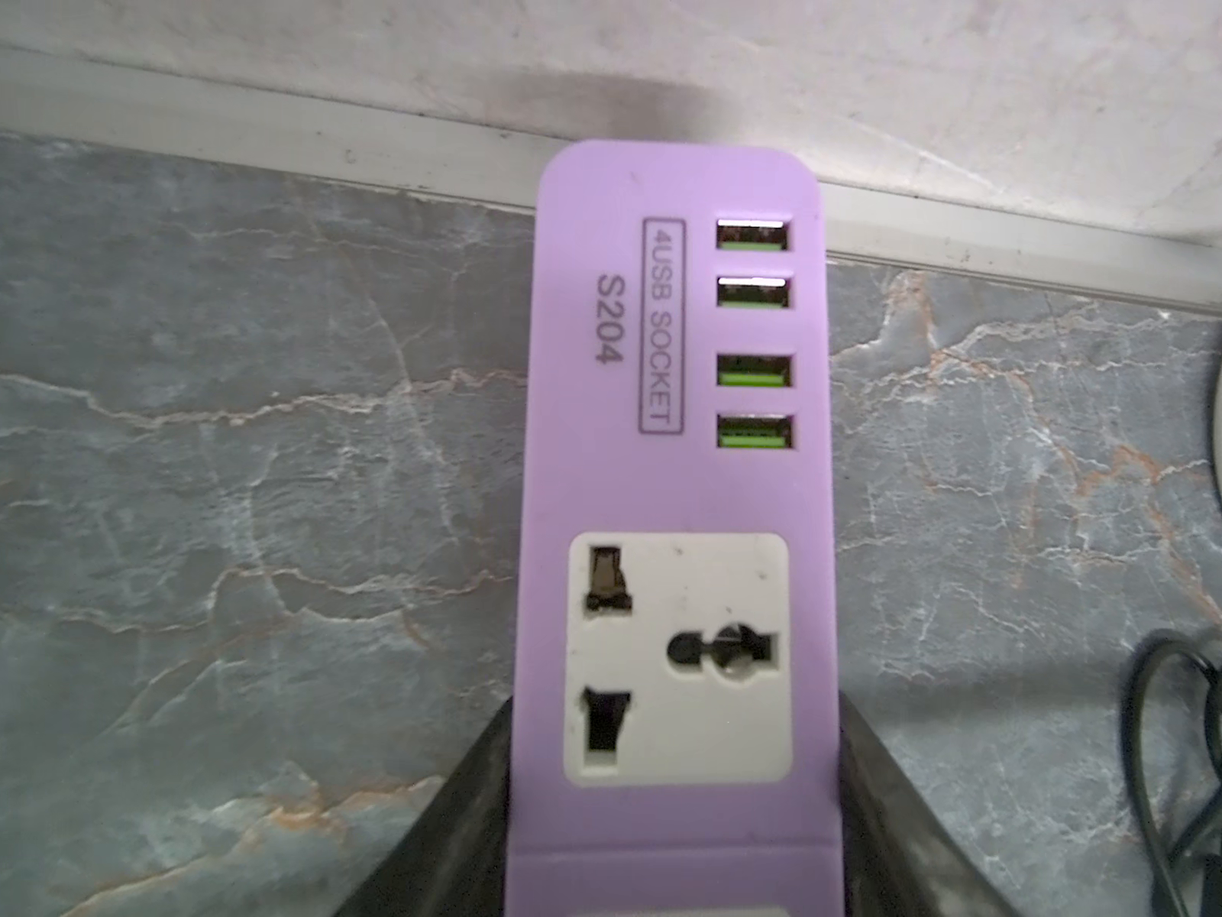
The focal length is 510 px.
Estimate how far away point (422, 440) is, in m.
0.101
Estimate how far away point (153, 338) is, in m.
0.096
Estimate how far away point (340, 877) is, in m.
0.090
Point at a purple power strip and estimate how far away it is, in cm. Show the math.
Location: (688, 848)
Edge pixels: (522, 529), (832, 529)
Size in pixels = 832 - 522 = 310 px
Real size ~ 4.7 cm
Distance = focal length * real size / size in pixels = 510 * 4.7 / 310 = 7.7 cm
